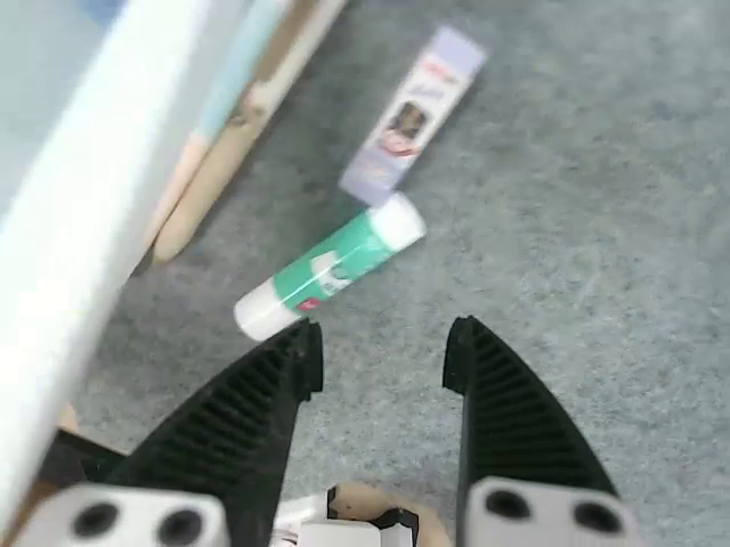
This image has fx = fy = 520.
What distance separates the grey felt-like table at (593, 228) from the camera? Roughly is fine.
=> 19cm
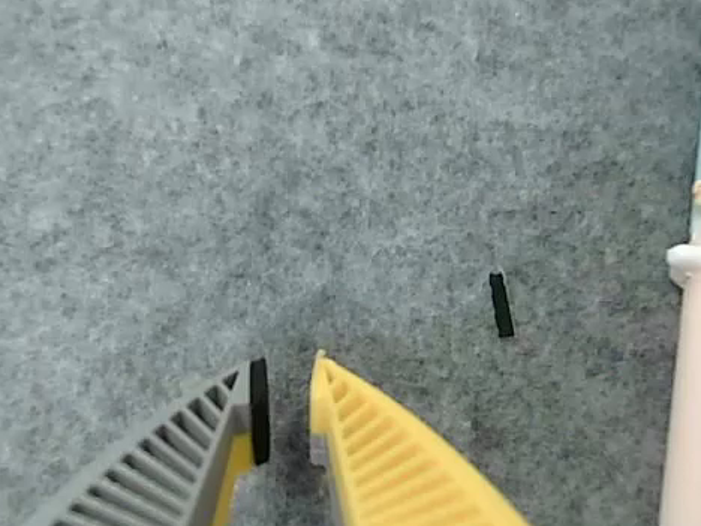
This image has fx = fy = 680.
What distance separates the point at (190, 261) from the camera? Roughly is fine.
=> 13cm
